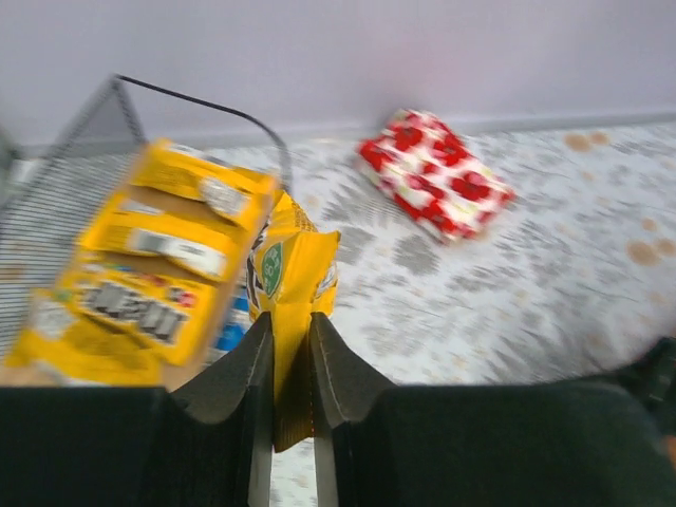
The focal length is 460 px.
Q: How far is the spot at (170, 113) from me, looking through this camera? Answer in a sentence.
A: It's 64.1 centimeters away.
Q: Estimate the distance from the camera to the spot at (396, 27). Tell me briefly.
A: Roughly 58.4 centimeters.
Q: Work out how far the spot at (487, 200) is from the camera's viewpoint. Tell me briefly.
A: Roughly 62.4 centimeters from the viewpoint.
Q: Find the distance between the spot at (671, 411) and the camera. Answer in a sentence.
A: It's about 37.4 centimeters away.
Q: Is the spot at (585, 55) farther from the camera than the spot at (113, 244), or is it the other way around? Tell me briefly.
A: The spot at (585, 55).
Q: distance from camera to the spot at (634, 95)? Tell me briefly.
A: About 76.2 centimeters.
